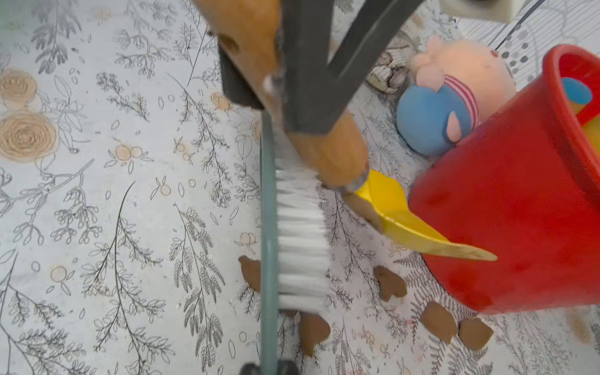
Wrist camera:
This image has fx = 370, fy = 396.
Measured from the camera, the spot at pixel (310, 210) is 11.9 cm away.
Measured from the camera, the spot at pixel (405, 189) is 43.6 cm away.
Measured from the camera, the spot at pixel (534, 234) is 30.4 cm away.
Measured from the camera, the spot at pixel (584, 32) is 59.8 cm away.
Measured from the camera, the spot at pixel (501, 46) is 68.8 cm away.
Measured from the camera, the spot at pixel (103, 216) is 25.3 cm away.
